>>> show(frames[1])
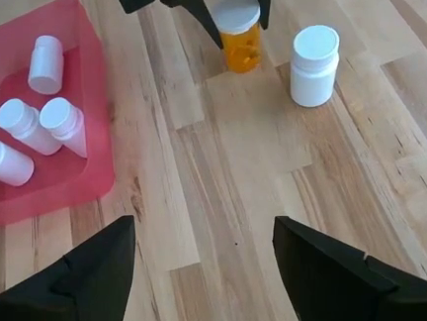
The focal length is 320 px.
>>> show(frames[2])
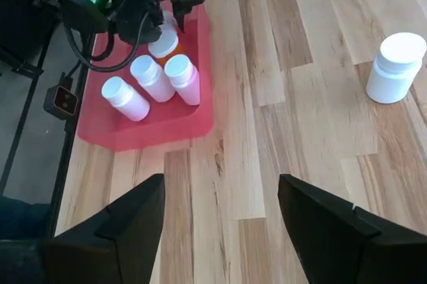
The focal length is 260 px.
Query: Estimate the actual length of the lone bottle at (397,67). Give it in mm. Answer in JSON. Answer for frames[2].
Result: {"answer_mm": 76}
